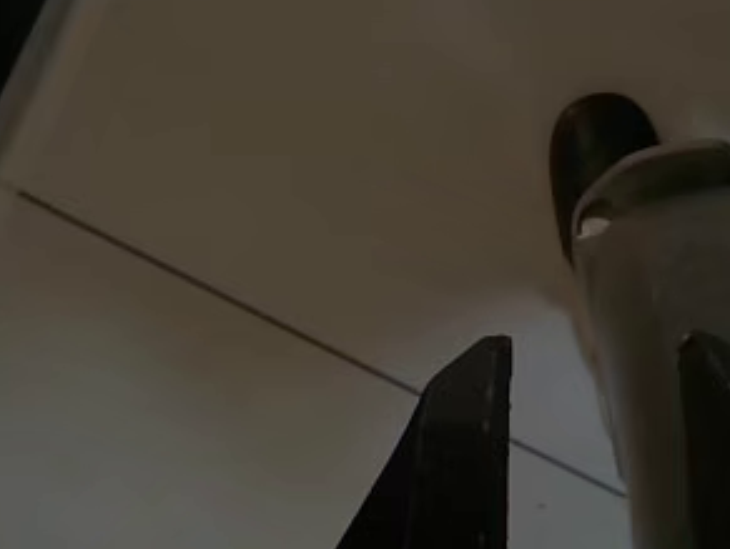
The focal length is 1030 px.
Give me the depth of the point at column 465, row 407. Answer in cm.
The point at column 465, row 407 sits about 9.3 cm away.
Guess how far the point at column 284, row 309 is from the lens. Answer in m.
Its depth is about 0.615 m.
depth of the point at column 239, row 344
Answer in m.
About 0.621 m.
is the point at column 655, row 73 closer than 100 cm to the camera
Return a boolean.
True
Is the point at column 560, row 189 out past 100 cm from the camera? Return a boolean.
False
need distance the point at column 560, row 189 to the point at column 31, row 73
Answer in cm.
It comes to 29.6 cm.
